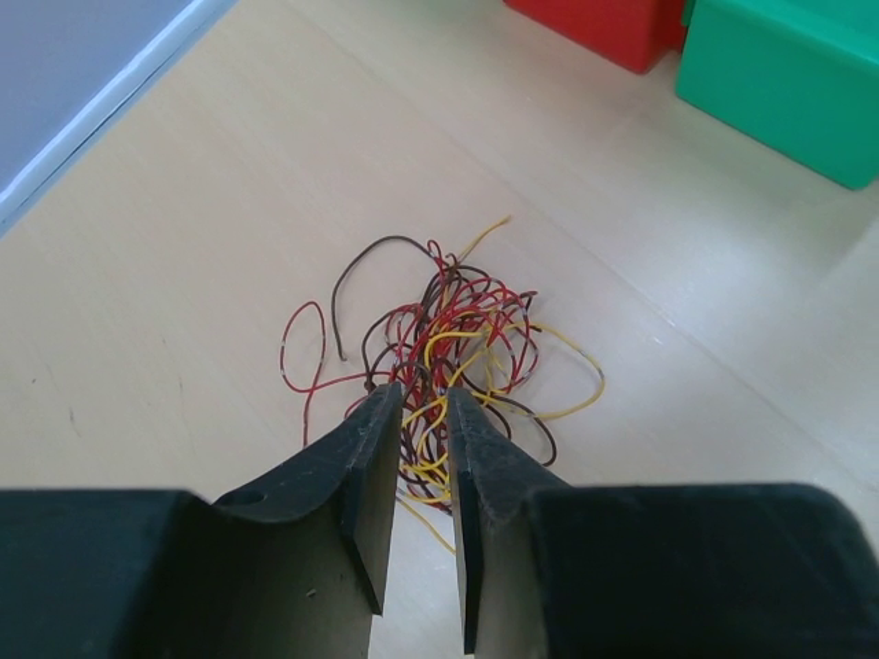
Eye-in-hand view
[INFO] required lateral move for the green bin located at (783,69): right
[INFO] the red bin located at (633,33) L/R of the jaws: right
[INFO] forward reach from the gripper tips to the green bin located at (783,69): 14.1 cm
